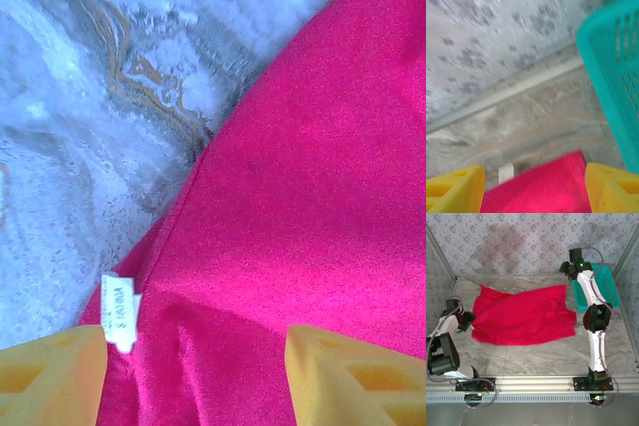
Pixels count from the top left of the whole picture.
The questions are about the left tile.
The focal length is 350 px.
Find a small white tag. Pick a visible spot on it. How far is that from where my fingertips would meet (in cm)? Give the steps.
Where the fingertips would meet: at (195, 344), depth ≈ 9.3 cm
Small white tag: at (120, 310), depth ≈ 12.8 cm
Forward = object depth − fingertip depth = 12.8 − 9.3 = 3.5 cm
Right of the fingertips ≈ -2.7 cm
Down from the fingertips ≈ 0.1 cm
Distance = √(forward² + right² + down²) = √(3.5² + (-2.7)² + 0.1²) = 4.4 cm
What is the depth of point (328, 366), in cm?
6.7
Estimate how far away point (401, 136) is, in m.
0.174
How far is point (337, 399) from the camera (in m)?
0.062
